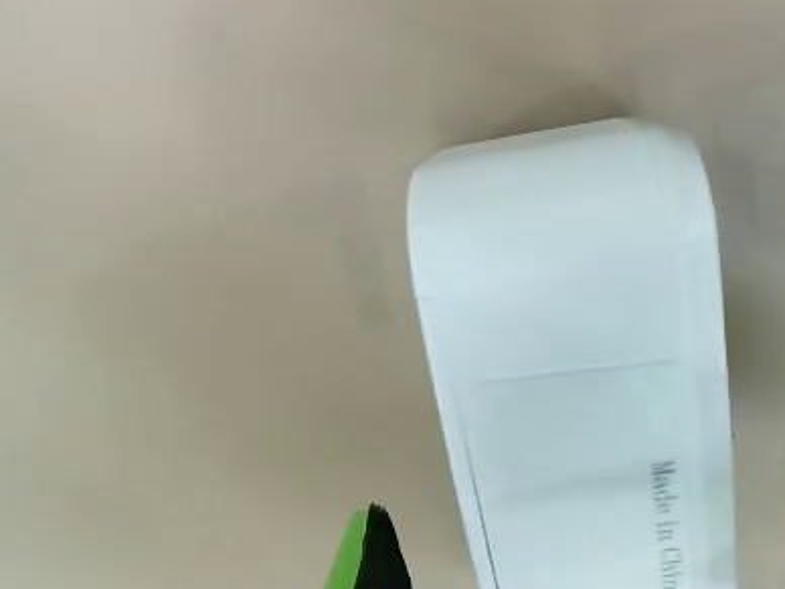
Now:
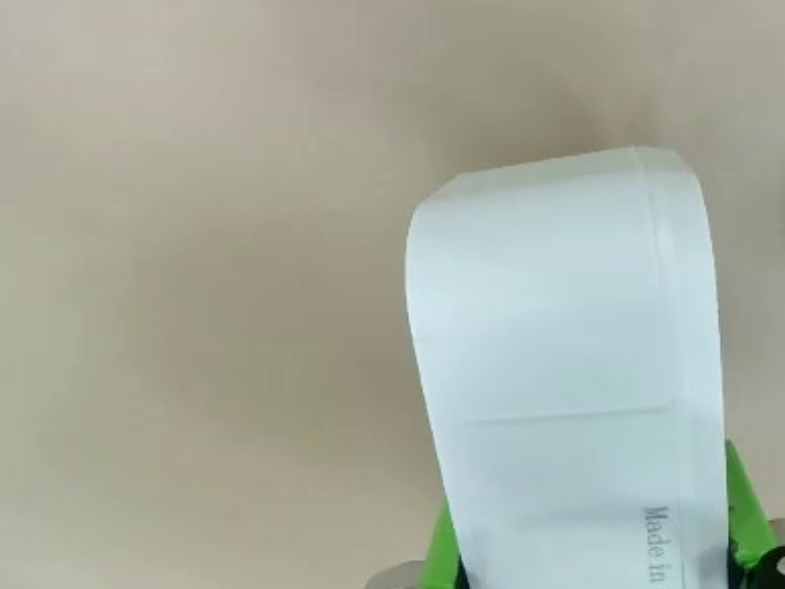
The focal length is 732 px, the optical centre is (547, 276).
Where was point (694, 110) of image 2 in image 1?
[722, 82]
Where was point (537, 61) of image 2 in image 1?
[531, 31]
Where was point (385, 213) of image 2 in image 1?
[360, 219]
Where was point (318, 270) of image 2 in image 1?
[288, 288]
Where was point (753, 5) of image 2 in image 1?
out of view
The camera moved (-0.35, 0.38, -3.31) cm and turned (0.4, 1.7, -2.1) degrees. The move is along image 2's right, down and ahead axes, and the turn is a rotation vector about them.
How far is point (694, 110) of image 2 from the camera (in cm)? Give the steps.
Match in image 1: (722, 82)
Lens distortion: too large to triangulate
Estimated depth ≈ 20.1 cm
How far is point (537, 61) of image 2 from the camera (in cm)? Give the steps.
Match in image 1: (531, 31)
Lens distortion: too large to triangulate
Estimated depth ≈ 19.6 cm
